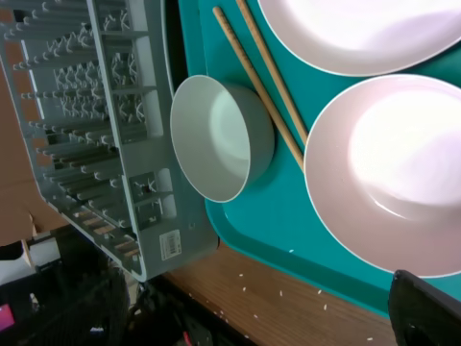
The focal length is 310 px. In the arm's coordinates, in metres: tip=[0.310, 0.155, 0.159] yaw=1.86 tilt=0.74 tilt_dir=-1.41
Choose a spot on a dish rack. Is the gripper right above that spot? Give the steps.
Dish rack: pixel (138, 224)
Going straight down, the gripper lands at: (419, 164)
Gap right in the image: about -0.243 m
Gap up in the image: about -0.103 m
Image right, in the arm's axes = (cos(yaw), sin(yaw)) = (cos(1.86), sin(1.86)) = (-0.285, 0.958)
Image up, in the arm's axes = (-sin(yaw), cos(yaw)) = (-0.958, -0.285)
Move = gap right * image right + gap up * image up = -0.243 * (-0.285, 0.958) + (-0.103) * (-0.958, -0.285) = (0.168, -0.203) m
Goal = tip + move = (0.310, 0.155) + (0.168, -0.203) = (0.478, -0.048) m
Length of the move = sqrt(0.168^2 + (-0.203)^2) = 0.264 m
Lined up (within 0.02 m)? 0.264 >= 0.02, so no
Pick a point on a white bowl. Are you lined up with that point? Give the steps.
White bowl: pixel (219, 123)
Going straight down, the gripper lands at: (419, 164)
Gap right in the image: about -0.206 m
Gap up in the image: about 0.000 m
Image right, in the arm's axes = (cos(yaw), sin(yaw)) = (cos(1.86), sin(1.86)) = (-0.285, 0.958)
Image up, in the arm's axes = (-sin(yaw), cos(yaw)) = (-0.958, -0.285)
Move = gap right * image right + gap up * image up = -0.206 * (-0.285, 0.958) + 0.000 * (-0.958, -0.285) = (0.059, -0.197) m
Goal = tip + move = (0.310, 0.155) + (0.059, -0.197) = (0.369, -0.042) m
Length of the move = sqrt(0.059^2 + (-0.197)^2) = 0.206 m
Lined up (within 0.02 m)? 0.206 >= 0.02, so no
